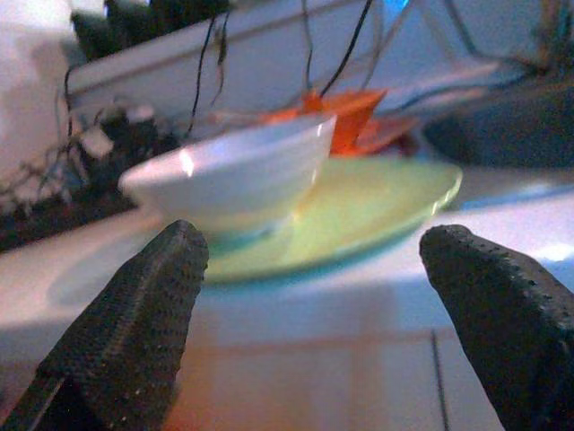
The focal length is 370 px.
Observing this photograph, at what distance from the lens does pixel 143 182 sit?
0.703ft

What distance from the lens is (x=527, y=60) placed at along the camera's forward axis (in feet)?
1.835

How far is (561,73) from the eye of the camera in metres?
0.533

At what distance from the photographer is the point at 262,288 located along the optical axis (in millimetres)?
207

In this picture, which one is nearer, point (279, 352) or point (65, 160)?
point (279, 352)

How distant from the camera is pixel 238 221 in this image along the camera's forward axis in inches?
9.49

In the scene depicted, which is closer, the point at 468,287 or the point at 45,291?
the point at 468,287

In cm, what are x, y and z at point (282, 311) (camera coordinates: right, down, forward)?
(-0.3, 5.4, 20.8)

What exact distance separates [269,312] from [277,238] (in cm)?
5.0

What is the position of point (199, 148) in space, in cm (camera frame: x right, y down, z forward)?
(-8.0, -6.1, 32.5)

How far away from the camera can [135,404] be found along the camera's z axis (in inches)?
2.52

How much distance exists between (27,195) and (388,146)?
0.615 m

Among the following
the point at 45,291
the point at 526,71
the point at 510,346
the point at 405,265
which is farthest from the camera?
the point at 526,71

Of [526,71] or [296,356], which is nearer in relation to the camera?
[296,356]

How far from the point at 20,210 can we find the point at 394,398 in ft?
1.727

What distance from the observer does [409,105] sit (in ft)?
2.036

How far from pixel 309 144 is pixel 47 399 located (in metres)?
0.194

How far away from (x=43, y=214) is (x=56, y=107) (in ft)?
1.181

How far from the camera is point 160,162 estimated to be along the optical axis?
298 mm

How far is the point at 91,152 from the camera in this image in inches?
24.18

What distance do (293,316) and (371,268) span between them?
0.053 metres

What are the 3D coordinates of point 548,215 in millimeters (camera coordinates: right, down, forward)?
(142, 0, 196)

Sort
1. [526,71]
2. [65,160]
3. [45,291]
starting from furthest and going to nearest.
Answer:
[65,160], [526,71], [45,291]
